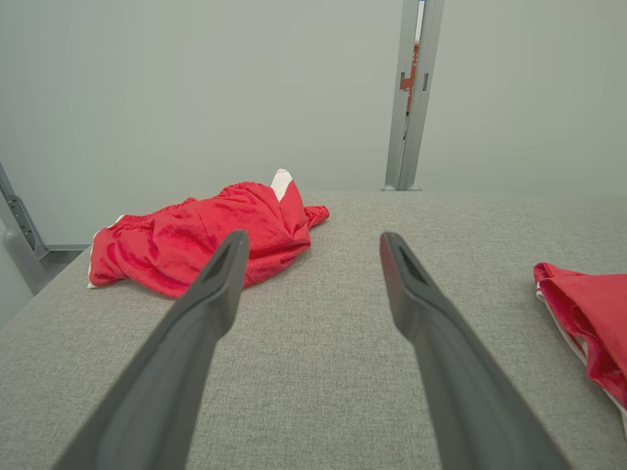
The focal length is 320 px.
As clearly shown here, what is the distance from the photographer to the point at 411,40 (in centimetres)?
63.9

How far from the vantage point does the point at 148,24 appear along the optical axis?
61.2 cm

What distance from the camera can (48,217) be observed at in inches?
32.98

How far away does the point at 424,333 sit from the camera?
2.98 inches

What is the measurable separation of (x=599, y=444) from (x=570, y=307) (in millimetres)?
89

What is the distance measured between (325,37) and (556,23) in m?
0.47

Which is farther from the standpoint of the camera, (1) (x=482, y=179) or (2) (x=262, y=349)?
(1) (x=482, y=179)

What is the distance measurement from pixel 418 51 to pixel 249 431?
726 mm

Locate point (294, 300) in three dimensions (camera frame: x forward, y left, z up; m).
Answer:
(0.277, 0.016, -0.057)

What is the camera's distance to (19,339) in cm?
25.7

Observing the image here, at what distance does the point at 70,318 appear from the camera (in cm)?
27.1

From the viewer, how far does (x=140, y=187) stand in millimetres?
799

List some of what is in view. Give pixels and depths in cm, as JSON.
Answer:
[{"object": "crumpled garment", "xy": [200, 241], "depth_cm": 30.7}]

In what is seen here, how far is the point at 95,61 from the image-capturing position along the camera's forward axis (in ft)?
2.11

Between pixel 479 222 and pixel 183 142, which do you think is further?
pixel 183 142

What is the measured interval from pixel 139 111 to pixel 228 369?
2.283ft

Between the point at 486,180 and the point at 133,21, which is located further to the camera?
the point at 486,180

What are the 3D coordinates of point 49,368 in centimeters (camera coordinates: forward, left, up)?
(22.9, 19.8, -10.1)
